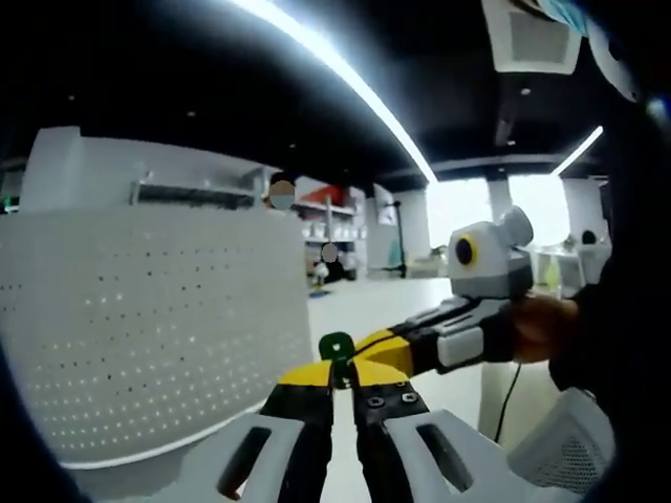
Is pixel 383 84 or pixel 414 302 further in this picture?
pixel 383 84

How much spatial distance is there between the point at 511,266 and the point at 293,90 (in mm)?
2764

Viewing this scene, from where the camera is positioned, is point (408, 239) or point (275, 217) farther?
point (408, 239)

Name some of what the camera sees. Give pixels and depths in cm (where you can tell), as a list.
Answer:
- large white perforated mounting plate [147,314]
- white table [367,309]: 104.1 cm
- small green hook assembly [336,347]

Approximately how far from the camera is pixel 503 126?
8.149 feet

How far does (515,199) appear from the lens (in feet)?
12.286

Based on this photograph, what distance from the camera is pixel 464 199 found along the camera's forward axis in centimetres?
446.2

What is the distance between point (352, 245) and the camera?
459.9cm

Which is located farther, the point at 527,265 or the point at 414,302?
the point at 414,302

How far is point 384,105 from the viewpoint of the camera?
2011 millimetres

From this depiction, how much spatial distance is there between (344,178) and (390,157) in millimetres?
1135

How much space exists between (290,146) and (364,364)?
3.759 metres

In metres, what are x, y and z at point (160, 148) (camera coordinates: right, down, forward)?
(-2.209, -1.342, 1.866)

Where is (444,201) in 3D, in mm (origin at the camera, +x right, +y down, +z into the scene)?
(2490, -1286, 4754)

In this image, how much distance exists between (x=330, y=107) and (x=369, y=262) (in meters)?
3.504

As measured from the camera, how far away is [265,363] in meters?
0.375

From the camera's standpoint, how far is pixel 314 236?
3.593 metres

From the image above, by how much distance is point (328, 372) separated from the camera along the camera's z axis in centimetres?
9.1
